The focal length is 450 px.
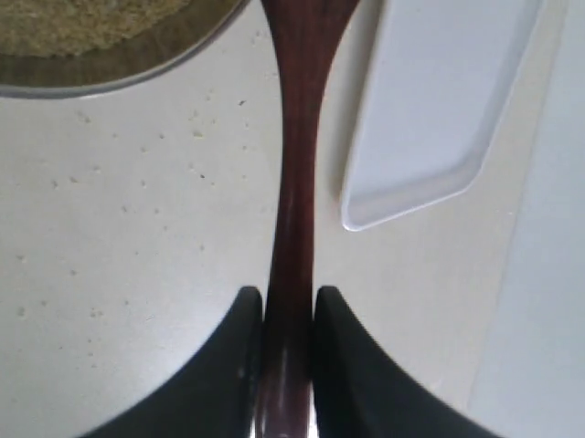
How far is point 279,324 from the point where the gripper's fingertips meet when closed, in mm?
17

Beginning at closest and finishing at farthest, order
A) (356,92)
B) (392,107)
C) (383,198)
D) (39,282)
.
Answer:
(39,282), (356,92), (392,107), (383,198)

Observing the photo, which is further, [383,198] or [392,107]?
[383,198]

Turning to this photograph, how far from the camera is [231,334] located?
9.0 centimetres

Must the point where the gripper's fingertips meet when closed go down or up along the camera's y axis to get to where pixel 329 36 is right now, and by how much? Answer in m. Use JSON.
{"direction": "up", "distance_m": 0.070}

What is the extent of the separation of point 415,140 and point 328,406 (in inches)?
11.49

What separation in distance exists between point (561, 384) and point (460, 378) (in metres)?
0.165

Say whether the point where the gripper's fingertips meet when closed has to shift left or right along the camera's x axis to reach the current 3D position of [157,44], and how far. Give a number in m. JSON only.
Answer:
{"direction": "left", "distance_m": 0.039}

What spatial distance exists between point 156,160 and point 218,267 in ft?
0.291

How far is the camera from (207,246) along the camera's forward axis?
265 mm

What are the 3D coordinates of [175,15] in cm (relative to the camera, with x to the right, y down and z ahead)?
(-3.5, -5.6, 13.9)

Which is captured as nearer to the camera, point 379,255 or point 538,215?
point 379,255

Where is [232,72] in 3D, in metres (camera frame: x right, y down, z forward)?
(-0.029, -0.063, 0.223)

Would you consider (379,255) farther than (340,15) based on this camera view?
Yes

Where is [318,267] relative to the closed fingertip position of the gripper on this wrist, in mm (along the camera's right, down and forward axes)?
(23, 22, 230)

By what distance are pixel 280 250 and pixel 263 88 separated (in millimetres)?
152

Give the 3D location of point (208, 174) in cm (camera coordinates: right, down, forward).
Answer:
(-4.4, -1.3, 24.3)

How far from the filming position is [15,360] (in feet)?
0.714

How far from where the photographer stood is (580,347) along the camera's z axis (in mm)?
600

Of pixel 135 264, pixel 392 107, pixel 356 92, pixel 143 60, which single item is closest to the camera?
pixel 143 60

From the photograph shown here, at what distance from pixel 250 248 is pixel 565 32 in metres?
0.374

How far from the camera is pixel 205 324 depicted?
29.5cm

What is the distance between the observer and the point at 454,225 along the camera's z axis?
0.482m

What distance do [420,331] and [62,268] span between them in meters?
0.455

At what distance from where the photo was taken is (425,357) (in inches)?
24.09

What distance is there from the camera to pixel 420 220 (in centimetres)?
42.7

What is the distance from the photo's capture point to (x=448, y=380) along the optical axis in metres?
0.742
